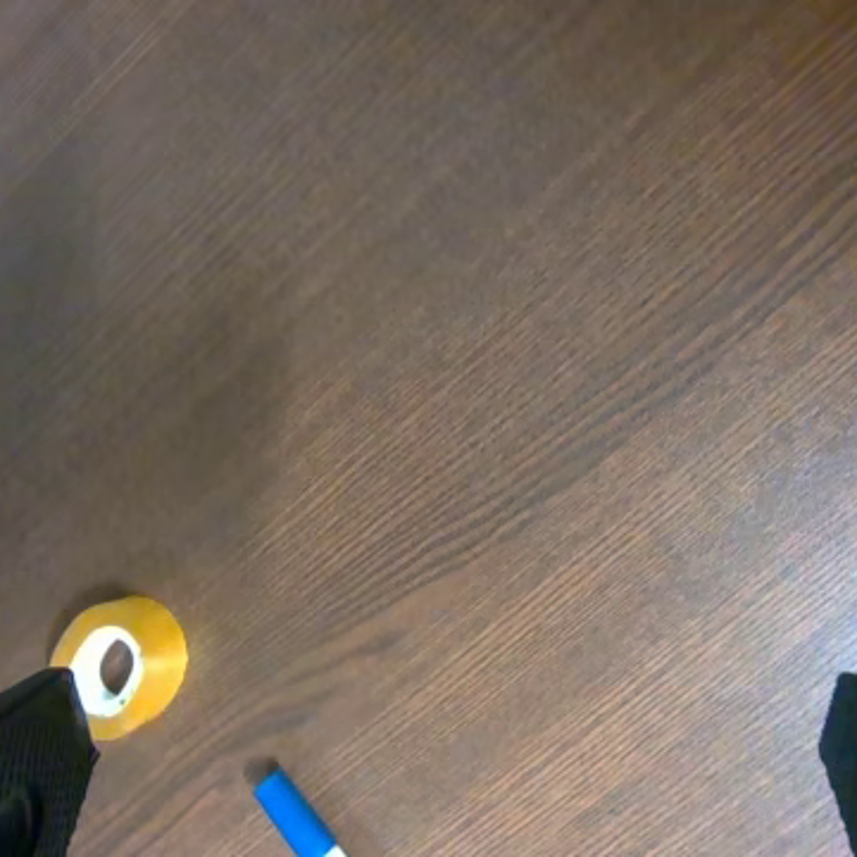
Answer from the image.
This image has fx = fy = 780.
**Question:** If the next step is backing off from the yellow tape roll, which way, right or left in the camera image, should the gripper head?
**Answer:** right

**Question:** Dragging the yellow tape roll to the right in the image: toward the centre or away from the centre?
**Answer:** toward the centre

